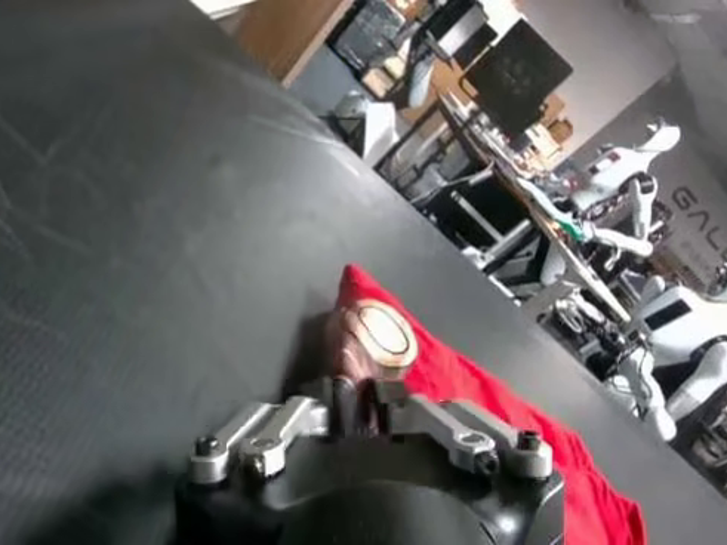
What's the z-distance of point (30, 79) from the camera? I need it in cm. 23.3 cm
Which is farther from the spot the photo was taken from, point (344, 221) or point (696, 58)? point (696, 58)
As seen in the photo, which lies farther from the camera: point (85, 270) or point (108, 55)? point (108, 55)
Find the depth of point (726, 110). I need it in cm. 595.1 cm
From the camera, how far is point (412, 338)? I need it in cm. 27.6 cm
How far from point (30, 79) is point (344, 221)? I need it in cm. 24.3 cm
